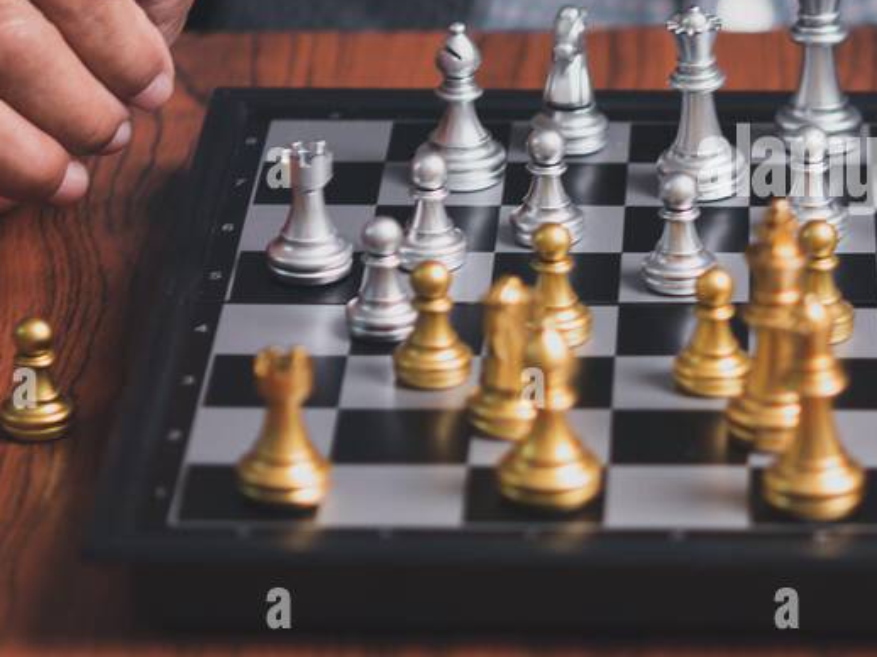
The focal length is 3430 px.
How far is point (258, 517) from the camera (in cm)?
73.6
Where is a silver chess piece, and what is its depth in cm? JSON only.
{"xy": [818, 48], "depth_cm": 91.8}
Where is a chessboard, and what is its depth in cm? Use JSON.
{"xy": [681, 454], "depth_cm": 76.1}
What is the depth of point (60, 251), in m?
0.89
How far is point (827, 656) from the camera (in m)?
0.73
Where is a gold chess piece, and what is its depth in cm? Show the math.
Location: (772, 334)
Edges: (764, 449), (779, 198)
Size in pixels = sqrt((779 - 764)^2 + (449 - 198)^2) = 251 px
True size ≈ 5.6 cm
Depth = focal length * true size / size in pixels = 3430 * 5.6 / 251 = 76.5 cm
